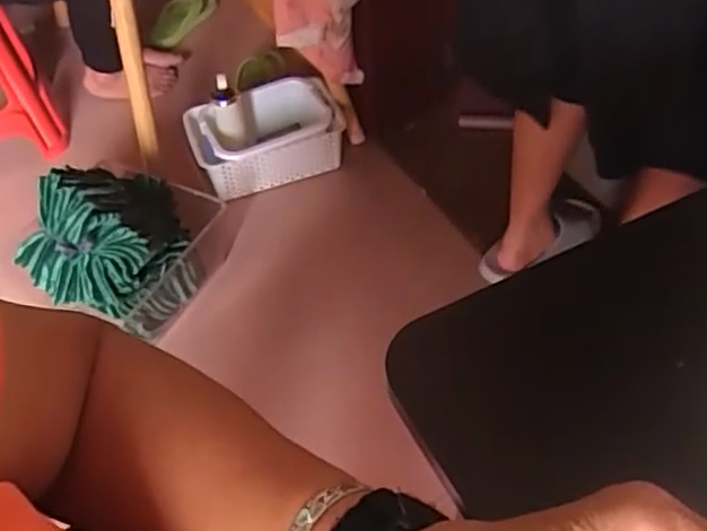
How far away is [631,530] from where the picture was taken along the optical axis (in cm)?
19.4

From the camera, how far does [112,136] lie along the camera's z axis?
1.725 m

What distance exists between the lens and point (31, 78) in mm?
1500

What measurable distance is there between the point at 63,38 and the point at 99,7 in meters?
0.698

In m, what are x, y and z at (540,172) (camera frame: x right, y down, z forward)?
(0.314, -0.157, 1.196)

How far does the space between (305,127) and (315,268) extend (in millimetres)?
315

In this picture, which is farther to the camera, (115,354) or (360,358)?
(360,358)

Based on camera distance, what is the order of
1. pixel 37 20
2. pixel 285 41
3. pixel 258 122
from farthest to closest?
pixel 37 20, pixel 258 122, pixel 285 41

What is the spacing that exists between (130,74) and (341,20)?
0.411m

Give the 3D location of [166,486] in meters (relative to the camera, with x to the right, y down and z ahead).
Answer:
(-0.072, 0.085, 0.274)

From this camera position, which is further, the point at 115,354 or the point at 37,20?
the point at 37,20

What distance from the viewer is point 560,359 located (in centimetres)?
41.8

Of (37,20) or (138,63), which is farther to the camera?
(37,20)

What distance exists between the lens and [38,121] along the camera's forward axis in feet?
5.118

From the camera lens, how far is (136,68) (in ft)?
4.412

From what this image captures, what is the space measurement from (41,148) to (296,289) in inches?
27.82

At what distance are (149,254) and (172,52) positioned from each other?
897mm

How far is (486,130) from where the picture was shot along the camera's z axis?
5.382 ft

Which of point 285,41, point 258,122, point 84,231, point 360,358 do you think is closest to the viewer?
point 84,231

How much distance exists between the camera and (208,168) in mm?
1439

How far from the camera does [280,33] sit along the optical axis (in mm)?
1427

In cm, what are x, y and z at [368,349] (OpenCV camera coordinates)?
(2.8, 15.4, 130.5)

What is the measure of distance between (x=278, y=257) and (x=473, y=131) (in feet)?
1.860
